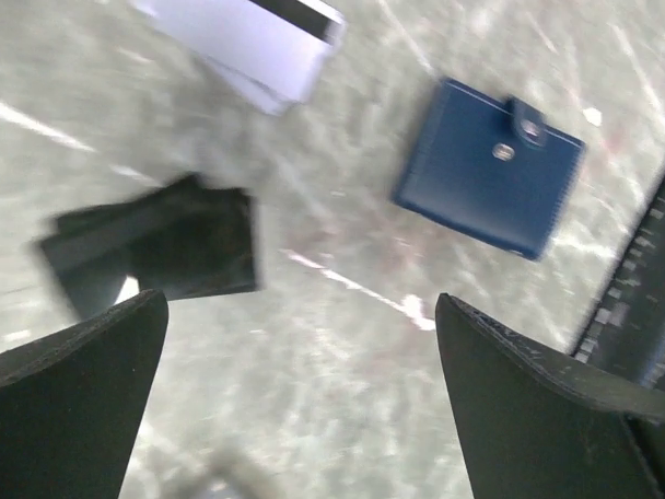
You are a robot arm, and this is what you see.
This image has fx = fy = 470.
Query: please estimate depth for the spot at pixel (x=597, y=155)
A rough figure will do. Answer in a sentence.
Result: I'd say 32 centimeters.
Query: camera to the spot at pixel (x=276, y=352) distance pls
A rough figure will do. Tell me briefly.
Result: 28 centimeters from the camera.
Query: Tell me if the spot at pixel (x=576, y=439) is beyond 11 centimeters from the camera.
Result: no
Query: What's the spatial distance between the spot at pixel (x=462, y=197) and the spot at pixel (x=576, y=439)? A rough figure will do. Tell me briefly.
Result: Approximately 22 centimeters.
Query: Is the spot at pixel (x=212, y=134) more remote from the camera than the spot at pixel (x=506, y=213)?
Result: no
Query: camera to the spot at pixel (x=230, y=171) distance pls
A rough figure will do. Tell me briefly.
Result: Maybe 26 centimeters.
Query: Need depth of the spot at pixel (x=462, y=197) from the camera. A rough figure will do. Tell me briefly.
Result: Maybe 28 centimeters.
